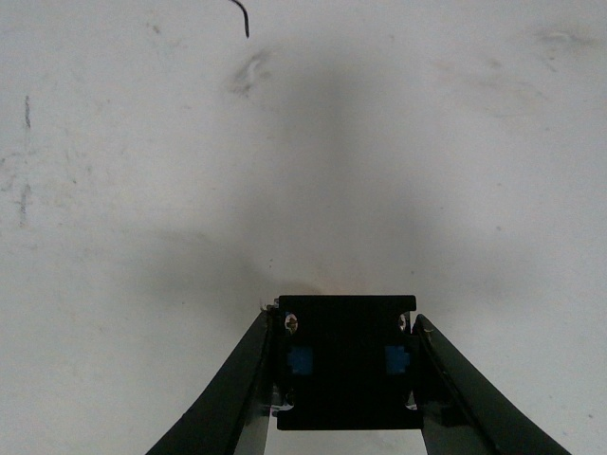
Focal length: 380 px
point (542, 408) depth	15.9 cm
line length point (585, 300) to point (312, 210)	13.1 cm
point (77, 160) ↔ point (108, 166) distance	1.7 cm
direct distance point (542, 408)–point (16, 216)	25.6 cm
